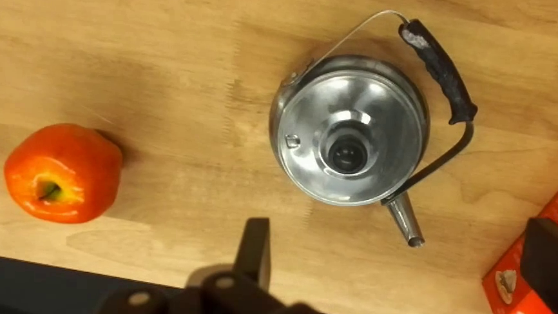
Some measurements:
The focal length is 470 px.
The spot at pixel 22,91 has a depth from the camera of 0.41 m.
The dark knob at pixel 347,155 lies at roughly 0.30 m from the camera.
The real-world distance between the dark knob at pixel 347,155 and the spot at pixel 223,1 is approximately 0.15 m.
